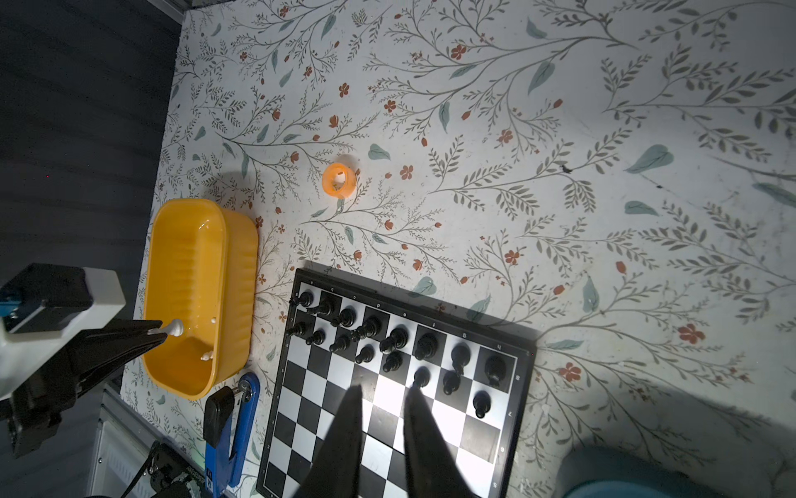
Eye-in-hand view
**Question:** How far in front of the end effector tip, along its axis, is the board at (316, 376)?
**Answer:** Approx. 17.5 centimetres.

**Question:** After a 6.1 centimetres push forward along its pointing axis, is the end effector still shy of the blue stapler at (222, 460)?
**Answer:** Yes.

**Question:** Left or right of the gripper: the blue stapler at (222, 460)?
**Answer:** Left.

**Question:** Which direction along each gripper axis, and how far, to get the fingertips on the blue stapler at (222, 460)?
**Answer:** Left 21.4 centimetres / down 32.7 centimetres / forward 15.2 centimetres.

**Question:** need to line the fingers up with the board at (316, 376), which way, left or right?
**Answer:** Left.

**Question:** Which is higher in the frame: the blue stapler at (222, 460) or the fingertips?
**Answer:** The fingertips.

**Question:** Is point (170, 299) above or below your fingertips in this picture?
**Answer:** Above.

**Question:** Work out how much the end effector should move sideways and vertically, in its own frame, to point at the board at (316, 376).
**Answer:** Left 7.9 centimetres / down 20.1 centimetres.

